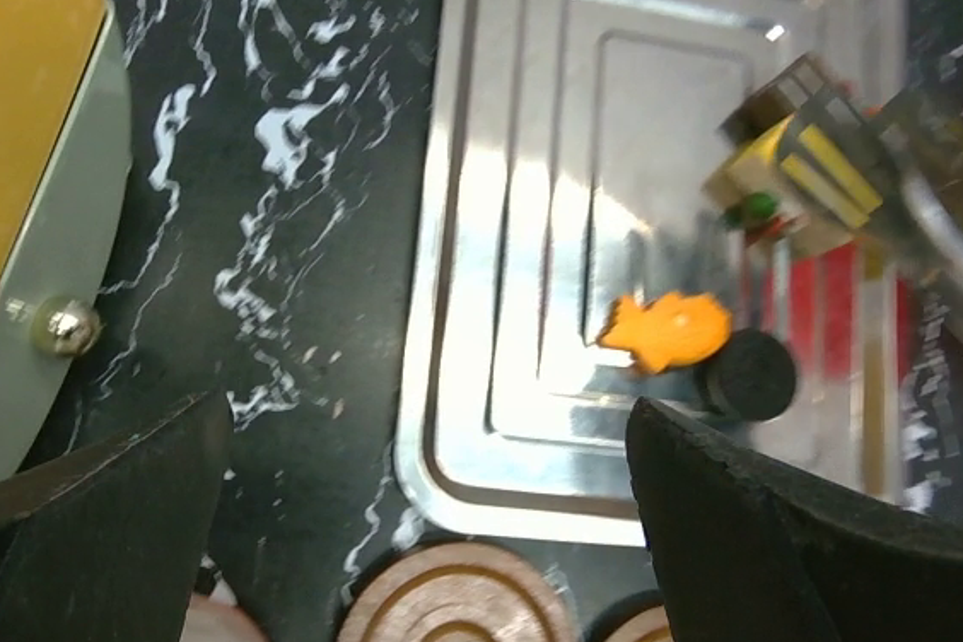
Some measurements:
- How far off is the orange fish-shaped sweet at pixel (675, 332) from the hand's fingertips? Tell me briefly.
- Distance is 0.206 m.
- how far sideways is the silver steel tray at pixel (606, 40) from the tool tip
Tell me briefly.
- From here, 0.092 m right.
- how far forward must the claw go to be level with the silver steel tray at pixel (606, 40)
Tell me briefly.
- About 0.263 m along the axis.
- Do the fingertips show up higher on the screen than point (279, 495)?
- Yes.
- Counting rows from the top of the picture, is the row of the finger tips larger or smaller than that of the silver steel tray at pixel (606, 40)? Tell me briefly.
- The row number is larger for the finger tips.
